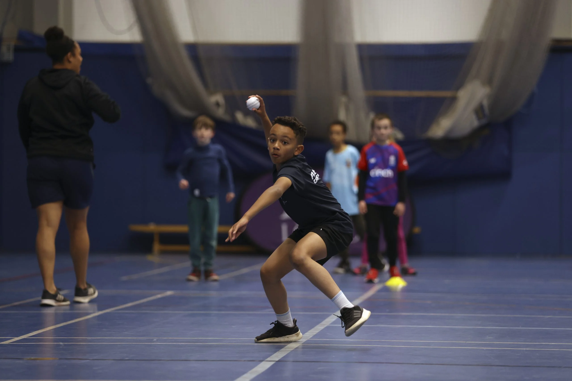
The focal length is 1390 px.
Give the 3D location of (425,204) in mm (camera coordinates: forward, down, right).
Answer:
(19031, 195, 1903)

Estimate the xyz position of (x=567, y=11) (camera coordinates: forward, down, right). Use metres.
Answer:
(17.20, -2.22, 3.48)

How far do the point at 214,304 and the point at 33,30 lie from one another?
10444mm

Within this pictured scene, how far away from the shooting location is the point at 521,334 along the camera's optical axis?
285 inches

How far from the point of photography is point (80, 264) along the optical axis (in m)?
9.64

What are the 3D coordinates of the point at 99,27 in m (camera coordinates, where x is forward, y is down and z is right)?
(18.91, -2.22, -2.54)

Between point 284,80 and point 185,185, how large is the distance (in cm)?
514

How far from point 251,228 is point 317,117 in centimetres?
220

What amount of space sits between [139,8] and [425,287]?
238 inches

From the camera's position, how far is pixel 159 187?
19.8 m

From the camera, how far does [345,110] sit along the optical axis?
16969mm

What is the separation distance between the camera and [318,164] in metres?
18.7

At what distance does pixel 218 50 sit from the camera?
55.0 ft

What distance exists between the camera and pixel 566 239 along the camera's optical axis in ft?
60.8

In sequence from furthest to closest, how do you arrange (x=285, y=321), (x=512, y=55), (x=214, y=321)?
(x=512, y=55), (x=214, y=321), (x=285, y=321)

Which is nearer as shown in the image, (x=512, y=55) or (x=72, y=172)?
(x=72, y=172)

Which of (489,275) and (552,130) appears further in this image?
(552,130)

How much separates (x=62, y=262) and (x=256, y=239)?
314 centimetres

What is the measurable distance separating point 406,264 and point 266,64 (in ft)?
13.5

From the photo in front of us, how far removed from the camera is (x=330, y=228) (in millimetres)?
6840

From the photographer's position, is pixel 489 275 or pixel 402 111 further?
pixel 402 111

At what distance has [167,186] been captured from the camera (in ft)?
64.8

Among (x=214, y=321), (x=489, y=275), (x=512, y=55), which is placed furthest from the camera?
(x=512, y=55)
